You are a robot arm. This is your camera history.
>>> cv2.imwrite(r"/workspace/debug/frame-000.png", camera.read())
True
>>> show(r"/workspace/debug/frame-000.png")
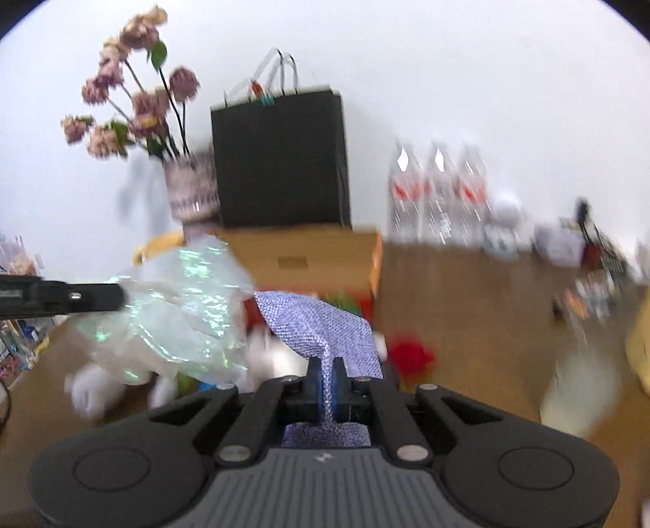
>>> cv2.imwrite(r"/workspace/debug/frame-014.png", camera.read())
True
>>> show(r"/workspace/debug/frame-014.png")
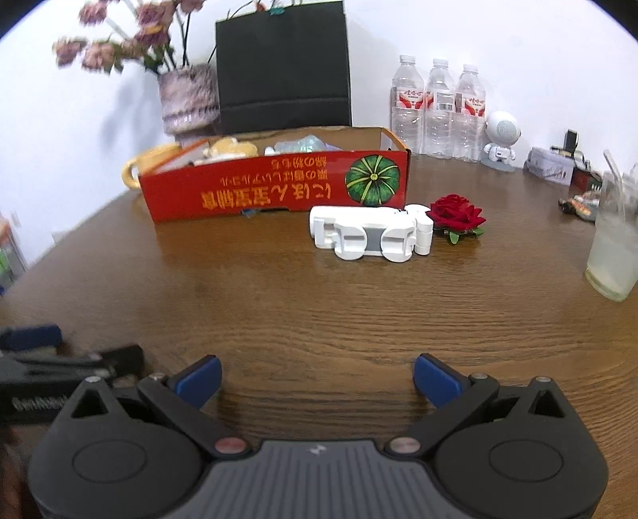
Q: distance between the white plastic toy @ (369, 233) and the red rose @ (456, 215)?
Straight line: 3.7 inches.

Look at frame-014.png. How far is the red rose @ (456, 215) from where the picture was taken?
Close to 9.9 inches.

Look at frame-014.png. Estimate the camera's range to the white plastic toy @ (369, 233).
Depth: 9.2 inches.

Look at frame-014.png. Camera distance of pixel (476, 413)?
Looks like 2.7 inches.

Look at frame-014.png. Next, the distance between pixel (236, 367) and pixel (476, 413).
roughly 5.2 inches

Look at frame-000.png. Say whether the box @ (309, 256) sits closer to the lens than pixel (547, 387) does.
no

